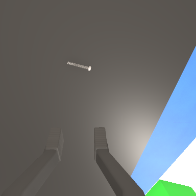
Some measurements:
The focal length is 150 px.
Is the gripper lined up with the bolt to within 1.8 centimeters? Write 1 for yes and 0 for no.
0
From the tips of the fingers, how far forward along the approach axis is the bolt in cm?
5.4 centimeters.
